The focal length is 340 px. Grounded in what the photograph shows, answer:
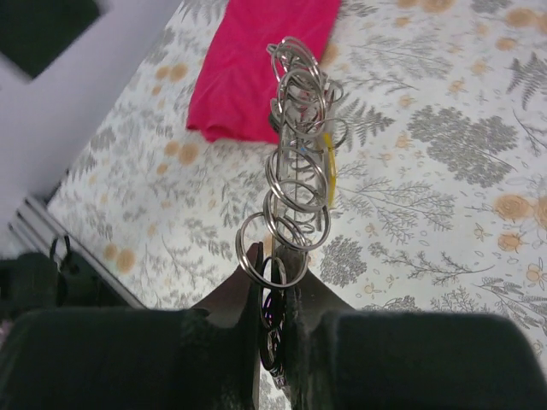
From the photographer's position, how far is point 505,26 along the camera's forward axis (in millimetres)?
419

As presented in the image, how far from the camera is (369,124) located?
1.473 feet

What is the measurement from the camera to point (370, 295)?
38.7 centimetres

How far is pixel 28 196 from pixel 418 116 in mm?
750

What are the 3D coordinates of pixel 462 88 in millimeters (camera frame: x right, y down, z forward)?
(234, -151, 416)

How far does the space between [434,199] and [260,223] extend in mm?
224

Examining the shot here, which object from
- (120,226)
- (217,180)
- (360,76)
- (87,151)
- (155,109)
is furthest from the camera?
(87,151)

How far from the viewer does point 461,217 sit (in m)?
0.375

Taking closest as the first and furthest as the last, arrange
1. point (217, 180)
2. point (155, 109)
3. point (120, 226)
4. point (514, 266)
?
point (514, 266)
point (217, 180)
point (120, 226)
point (155, 109)

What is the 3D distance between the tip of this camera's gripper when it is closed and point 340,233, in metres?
0.285

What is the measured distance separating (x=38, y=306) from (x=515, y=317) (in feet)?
1.799

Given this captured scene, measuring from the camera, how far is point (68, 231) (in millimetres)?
612

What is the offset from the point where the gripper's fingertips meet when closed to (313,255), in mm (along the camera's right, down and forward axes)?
(47, 41, 277)

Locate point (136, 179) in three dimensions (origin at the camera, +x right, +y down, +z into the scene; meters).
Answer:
(-0.245, -0.051, 0.583)

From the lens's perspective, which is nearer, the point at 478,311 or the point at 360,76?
the point at 478,311

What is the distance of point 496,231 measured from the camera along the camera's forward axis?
0.358 metres

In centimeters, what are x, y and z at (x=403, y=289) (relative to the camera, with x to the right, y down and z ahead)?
(14.4, 9.2, 37.6)

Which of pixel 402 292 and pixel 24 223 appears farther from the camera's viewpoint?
pixel 24 223

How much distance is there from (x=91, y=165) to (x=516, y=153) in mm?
682

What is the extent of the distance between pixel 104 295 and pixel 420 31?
0.611m

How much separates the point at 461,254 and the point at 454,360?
0.383 m

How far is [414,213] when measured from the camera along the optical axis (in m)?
0.395

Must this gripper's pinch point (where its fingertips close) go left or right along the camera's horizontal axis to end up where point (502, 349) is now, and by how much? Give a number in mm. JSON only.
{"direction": "right", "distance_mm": 23}

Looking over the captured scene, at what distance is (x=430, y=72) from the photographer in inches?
17.25

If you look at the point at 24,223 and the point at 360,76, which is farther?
the point at 24,223

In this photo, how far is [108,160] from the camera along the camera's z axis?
626mm

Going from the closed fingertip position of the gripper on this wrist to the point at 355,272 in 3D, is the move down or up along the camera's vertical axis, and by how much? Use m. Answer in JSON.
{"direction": "down", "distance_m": 0.057}
